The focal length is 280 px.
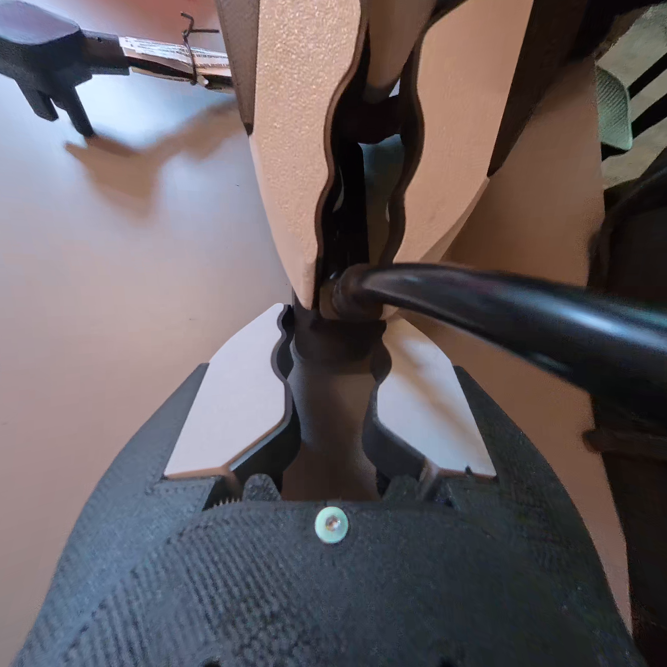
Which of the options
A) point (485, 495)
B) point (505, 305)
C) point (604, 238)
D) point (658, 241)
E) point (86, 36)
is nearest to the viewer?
point (505, 305)

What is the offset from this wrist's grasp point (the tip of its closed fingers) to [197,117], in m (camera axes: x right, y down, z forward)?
(-0.081, -0.120, 0.023)

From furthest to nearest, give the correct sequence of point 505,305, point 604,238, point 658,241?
point 604,238 > point 658,241 > point 505,305

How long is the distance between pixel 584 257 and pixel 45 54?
31.0 centimetres

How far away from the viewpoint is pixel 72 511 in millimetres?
124

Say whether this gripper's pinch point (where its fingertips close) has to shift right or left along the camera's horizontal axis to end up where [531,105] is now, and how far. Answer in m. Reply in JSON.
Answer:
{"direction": "right", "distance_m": 0.055}

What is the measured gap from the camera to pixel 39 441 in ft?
0.415

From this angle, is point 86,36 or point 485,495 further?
point 86,36

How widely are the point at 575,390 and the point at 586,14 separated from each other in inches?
10.75

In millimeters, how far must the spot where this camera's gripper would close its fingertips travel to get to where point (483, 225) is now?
123

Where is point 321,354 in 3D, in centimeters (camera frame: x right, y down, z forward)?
(-0.6, 1.0, 13.2)

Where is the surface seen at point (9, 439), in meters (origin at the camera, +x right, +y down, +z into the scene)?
(-0.145, 0.047, 0.125)

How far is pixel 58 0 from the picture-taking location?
167 mm

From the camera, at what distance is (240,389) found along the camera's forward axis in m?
0.083

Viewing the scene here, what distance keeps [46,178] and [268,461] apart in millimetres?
193

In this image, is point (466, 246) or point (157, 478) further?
point (466, 246)

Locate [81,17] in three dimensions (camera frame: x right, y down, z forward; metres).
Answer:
(-0.150, -0.188, 0.167)

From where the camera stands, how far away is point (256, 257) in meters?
0.158

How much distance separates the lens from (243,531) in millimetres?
49

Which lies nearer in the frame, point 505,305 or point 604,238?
point 505,305

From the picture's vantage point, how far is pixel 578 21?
0.234 feet

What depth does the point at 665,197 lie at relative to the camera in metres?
0.158

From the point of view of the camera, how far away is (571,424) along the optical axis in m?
0.169

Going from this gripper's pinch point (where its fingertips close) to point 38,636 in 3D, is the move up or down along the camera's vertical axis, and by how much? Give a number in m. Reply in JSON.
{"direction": "down", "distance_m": 0.053}

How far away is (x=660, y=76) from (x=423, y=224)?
231.1 cm

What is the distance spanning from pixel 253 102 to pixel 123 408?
13.9 cm

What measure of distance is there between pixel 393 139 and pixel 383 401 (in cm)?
18.3
